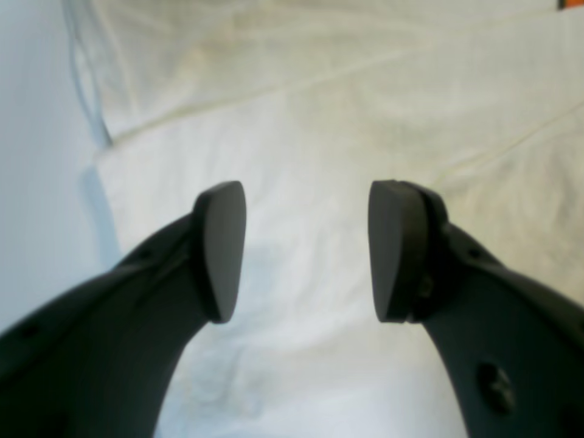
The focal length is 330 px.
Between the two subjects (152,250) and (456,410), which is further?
(456,410)

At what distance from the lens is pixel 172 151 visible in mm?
190

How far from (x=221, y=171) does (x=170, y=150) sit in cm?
3.1

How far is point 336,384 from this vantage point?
6.99 inches

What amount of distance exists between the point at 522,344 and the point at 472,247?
2.6cm

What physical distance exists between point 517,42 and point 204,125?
176 millimetres

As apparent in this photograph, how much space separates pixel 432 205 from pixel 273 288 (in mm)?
115

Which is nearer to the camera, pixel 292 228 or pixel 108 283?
pixel 108 283

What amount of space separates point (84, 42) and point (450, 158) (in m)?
0.215

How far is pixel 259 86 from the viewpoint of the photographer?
18.4 cm

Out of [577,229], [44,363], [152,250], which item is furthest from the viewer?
[577,229]

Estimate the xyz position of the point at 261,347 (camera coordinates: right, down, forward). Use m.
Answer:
(-0.017, 0.070, 0.183)

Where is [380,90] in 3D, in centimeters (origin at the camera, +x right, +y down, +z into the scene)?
(4.8, -6.9, 17.7)

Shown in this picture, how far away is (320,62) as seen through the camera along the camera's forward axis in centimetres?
18.0

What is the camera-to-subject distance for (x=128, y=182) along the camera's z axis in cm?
19.3

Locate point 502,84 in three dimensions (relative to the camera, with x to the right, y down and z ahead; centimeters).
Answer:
(11.3, -7.2, 16.9)

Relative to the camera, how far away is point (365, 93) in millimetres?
178

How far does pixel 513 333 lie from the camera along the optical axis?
0.061m

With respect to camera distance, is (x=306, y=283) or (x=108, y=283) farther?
(x=306, y=283)

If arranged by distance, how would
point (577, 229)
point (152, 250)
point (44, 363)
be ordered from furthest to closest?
1. point (577, 229)
2. point (152, 250)
3. point (44, 363)

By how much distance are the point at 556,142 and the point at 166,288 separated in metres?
0.200

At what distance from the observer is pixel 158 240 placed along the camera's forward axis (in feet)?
0.286

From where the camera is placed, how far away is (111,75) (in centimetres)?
19.4
